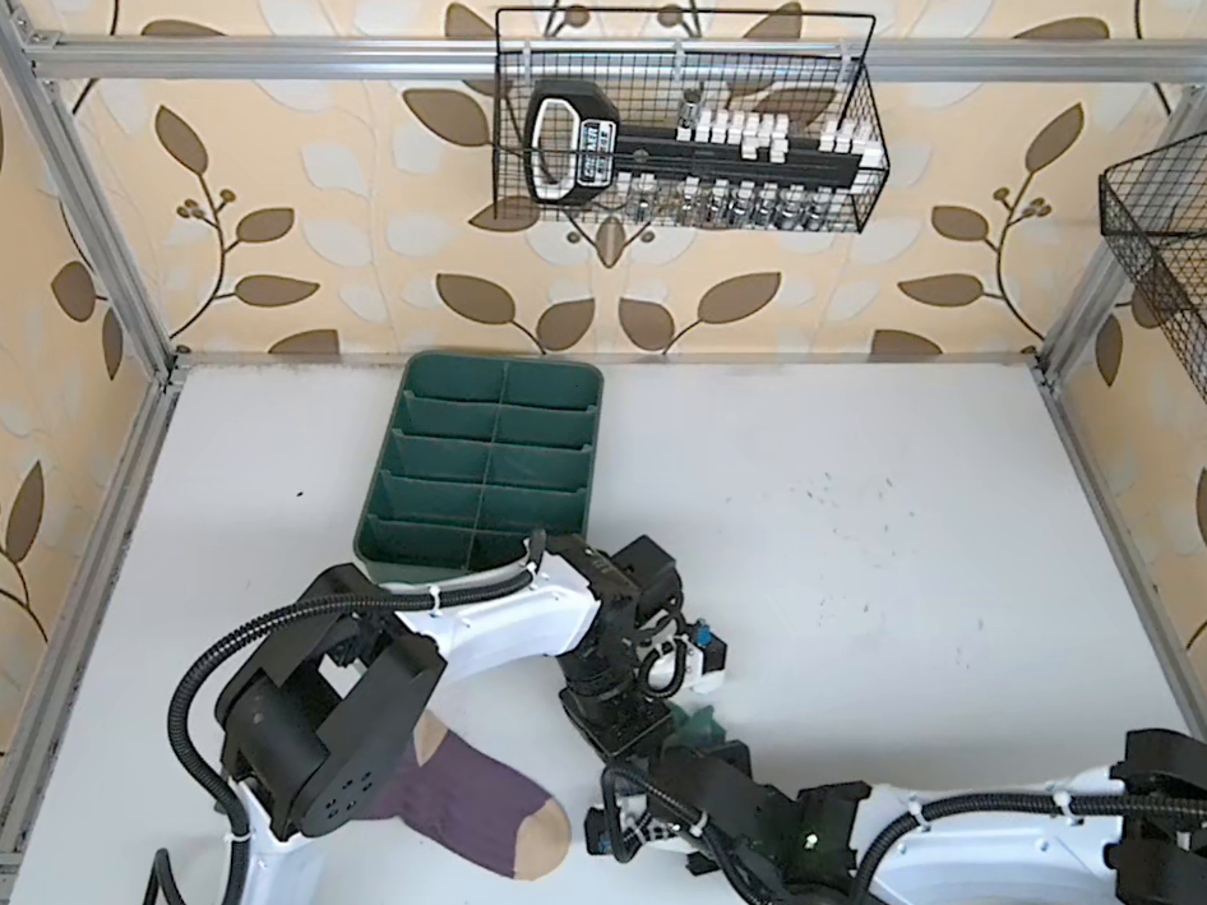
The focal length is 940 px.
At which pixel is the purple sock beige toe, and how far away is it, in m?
(475, 802), 0.860 m
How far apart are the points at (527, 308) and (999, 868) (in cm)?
85.0
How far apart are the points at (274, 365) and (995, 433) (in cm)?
91.5
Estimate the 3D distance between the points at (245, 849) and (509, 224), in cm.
76.7
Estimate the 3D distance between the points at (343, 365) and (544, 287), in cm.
28.5
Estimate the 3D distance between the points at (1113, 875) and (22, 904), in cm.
84.9
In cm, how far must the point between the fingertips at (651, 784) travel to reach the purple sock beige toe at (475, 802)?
16.2
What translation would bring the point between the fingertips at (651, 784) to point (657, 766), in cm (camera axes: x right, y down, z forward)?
0.4, -2.2, -1.6
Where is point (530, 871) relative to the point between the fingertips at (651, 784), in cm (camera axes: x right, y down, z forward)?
-11.0, 6.6, -3.0
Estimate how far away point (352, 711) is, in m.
0.508
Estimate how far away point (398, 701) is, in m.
0.501
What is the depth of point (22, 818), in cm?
87.5
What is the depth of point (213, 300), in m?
1.199
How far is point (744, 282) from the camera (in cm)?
116.4
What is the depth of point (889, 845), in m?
0.572
